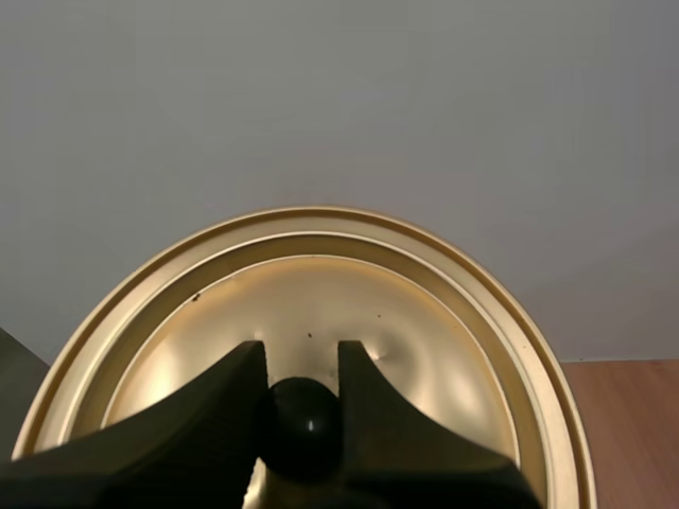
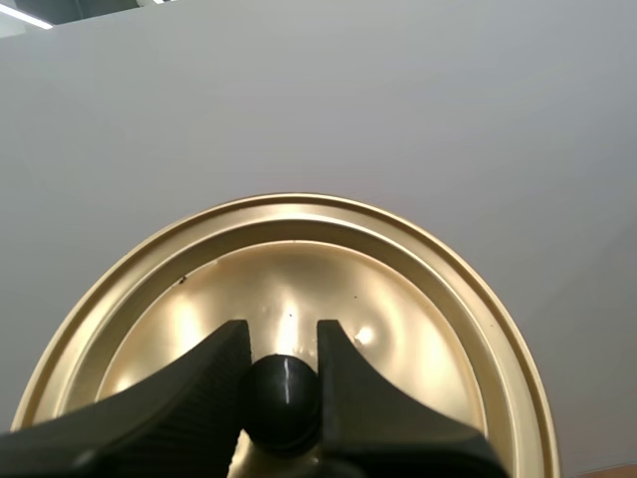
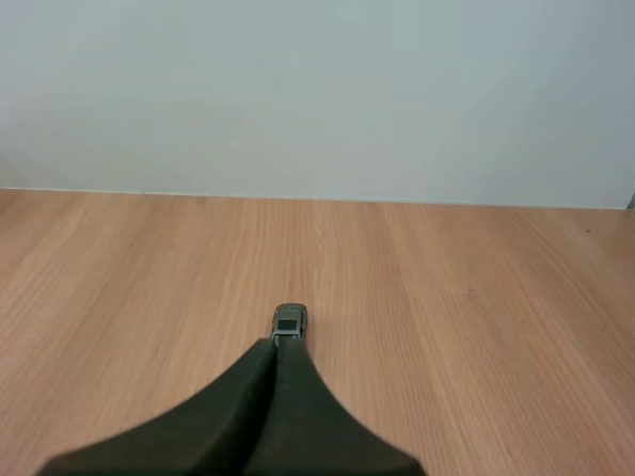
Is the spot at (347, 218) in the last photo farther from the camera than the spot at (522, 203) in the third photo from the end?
yep
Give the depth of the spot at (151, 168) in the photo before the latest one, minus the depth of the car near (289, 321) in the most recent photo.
6.0 inches
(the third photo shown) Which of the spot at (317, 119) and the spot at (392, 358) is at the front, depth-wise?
the spot at (392, 358)
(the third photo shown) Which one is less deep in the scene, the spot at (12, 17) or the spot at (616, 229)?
the spot at (12, 17)
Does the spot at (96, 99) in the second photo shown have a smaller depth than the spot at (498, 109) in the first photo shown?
nope
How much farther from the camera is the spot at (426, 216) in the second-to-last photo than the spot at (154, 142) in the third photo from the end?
8.8 inches
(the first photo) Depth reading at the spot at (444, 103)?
~9.7 inches
